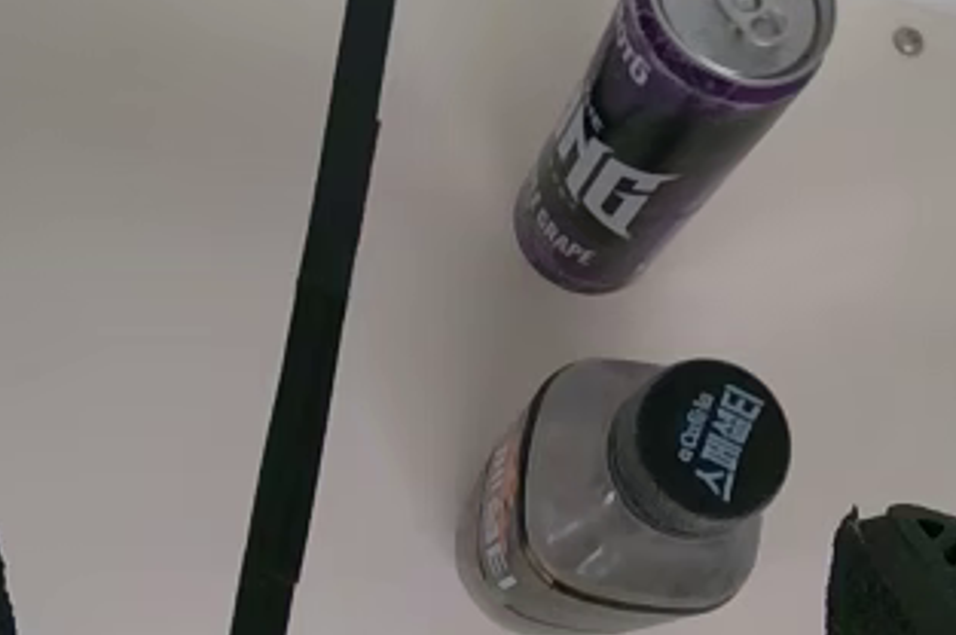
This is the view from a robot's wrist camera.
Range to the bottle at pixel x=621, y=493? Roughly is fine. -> Roughly 28 centimetres.
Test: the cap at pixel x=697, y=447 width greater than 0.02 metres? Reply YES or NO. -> YES.
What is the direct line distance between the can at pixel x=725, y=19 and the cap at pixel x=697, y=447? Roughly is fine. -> It's about 12 centimetres.
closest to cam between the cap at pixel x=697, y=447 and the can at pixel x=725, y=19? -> That's the cap.
